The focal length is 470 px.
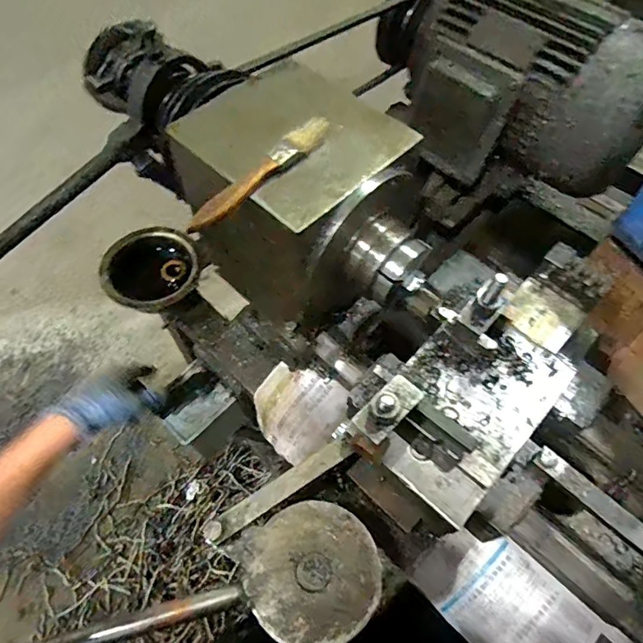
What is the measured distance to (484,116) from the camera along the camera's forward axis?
529 mm

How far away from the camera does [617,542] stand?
1.401ft

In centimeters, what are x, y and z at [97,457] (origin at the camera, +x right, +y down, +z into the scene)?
(-60.3, 36.8, 127.0)

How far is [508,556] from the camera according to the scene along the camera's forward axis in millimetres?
474

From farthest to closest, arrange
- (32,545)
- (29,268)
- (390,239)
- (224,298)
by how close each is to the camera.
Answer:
1. (29,268)
2. (32,545)
3. (224,298)
4. (390,239)

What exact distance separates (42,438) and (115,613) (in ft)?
2.805

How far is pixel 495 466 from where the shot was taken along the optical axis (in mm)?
365

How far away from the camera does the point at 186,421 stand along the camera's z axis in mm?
649

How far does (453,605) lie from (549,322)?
12.04 inches

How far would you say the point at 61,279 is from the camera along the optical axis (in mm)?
1615

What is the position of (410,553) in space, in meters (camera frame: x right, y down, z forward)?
(0.072, 0.189, 0.383)

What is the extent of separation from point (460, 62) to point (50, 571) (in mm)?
1350

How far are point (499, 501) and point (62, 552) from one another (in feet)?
3.826

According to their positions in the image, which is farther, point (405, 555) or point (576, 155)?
point (576, 155)

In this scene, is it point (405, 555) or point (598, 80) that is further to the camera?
point (598, 80)

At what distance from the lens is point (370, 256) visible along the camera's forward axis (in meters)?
0.408

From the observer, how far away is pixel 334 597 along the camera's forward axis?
13.64 inches

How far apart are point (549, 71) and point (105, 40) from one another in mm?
516

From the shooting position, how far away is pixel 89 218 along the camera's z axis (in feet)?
5.160

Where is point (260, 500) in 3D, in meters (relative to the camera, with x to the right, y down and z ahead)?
(-0.048, 0.143, 0.376)

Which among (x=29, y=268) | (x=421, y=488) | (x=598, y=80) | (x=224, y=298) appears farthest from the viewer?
(x=29, y=268)

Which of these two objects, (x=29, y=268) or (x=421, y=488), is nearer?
(x=421, y=488)

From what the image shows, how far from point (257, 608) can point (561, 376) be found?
1.007ft
